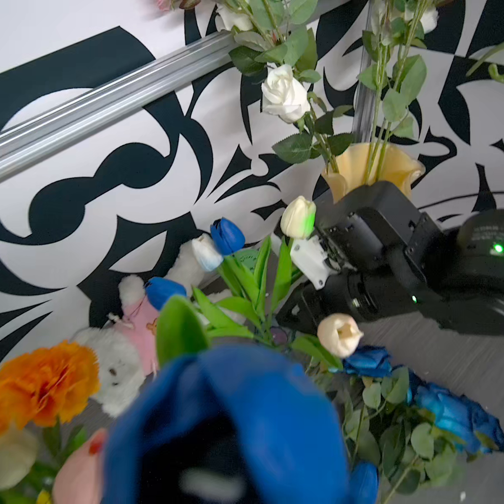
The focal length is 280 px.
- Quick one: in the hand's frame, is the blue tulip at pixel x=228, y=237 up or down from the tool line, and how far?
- 2.0 inches down
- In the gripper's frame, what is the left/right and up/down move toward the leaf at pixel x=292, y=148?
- 3.1 inches right, 1.1 inches up
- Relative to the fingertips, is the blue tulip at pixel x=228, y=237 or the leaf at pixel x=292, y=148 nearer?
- the blue tulip
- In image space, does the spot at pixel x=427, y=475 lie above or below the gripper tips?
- below
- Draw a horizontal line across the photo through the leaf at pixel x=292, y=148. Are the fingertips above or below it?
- below
